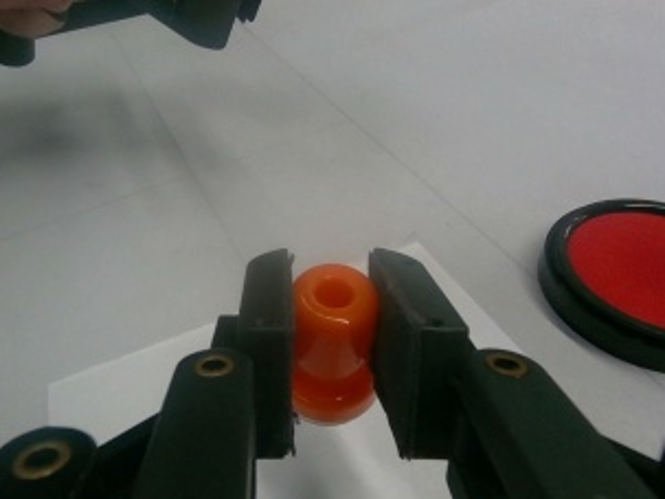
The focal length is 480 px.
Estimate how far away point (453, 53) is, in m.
0.304
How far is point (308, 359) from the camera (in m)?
0.091
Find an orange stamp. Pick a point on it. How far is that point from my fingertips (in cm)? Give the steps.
Where the fingertips would meet: pixel (326, 291), depth ≈ 11.2 cm
Orange stamp: pixel (330, 339), depth ≈ 8.6 cm
Forward = object depth - fingertip depth = 8.6 - 11.2 = -2.6 cm
Right of the fingertips ≈ -0.1 cm
Down from the fingertips ≈ 0.7 cm
Total distance = √(forward² + right² + down²) = √((-2.6)² + (-0.1)² + 0.7²) = 2.7 cm
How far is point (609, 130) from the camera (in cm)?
23.3
